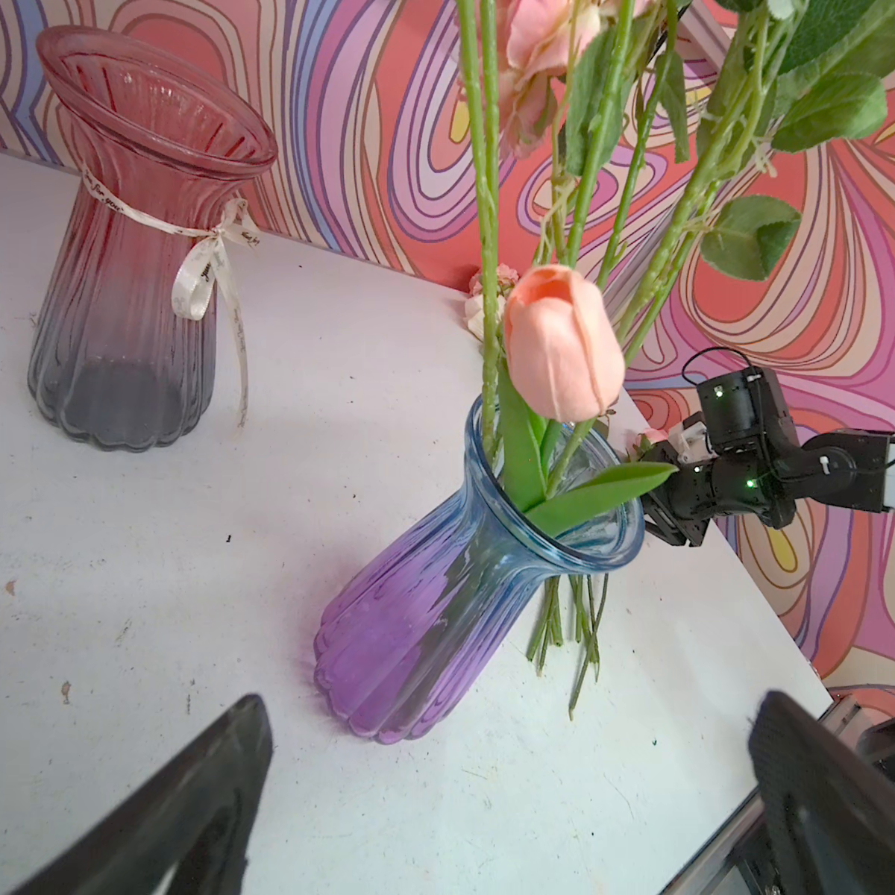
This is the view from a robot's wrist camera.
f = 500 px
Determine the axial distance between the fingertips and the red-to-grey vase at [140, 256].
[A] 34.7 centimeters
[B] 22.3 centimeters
B

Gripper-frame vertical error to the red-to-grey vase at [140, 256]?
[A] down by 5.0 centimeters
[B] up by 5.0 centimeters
B

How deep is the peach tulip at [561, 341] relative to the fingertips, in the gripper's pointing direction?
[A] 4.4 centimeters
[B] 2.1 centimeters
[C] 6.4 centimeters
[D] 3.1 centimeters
C

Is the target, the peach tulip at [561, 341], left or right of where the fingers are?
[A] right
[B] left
A

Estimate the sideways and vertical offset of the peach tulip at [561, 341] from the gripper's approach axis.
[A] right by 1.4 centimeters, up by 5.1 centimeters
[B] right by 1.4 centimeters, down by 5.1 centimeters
A

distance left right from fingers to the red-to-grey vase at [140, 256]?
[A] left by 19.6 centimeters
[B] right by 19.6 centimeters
A

